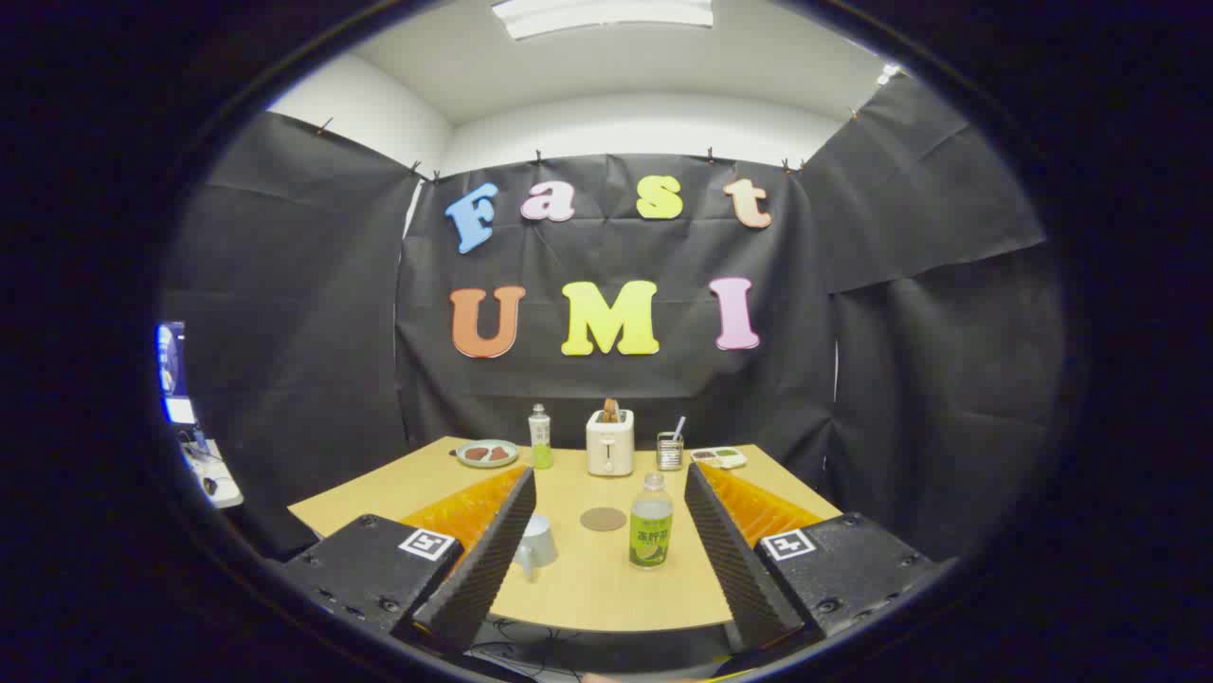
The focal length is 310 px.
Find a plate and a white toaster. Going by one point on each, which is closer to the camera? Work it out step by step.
Plate: pixel (487, 454), depth ≈ 83.5 cm
White toaster: pixel (608, 441), depth ≈ 75.3 cm
Comparison: 75.3 < 83.5
Answer: white toaster
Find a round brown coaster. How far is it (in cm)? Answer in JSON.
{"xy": [604, 519], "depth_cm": 53.5}
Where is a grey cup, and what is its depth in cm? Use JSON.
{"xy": [536, 546], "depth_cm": 36.2}
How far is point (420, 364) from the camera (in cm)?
109.6
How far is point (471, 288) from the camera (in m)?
1.14
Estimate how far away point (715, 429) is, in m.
1.04
